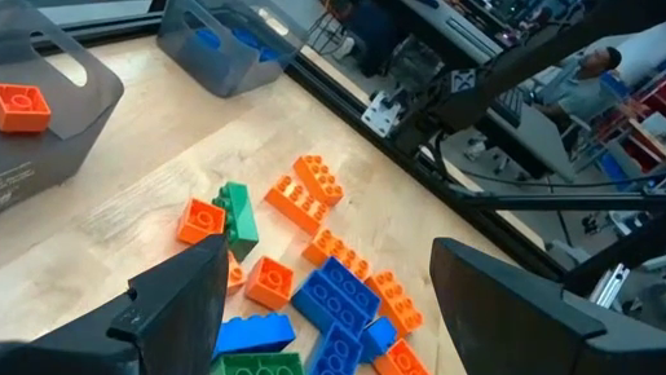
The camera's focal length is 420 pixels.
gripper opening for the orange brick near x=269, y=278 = 3.6 cm
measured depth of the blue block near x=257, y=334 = 28.9 cm
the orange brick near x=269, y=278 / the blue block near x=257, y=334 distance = 6.0 cm
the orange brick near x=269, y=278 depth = 34.3 cm
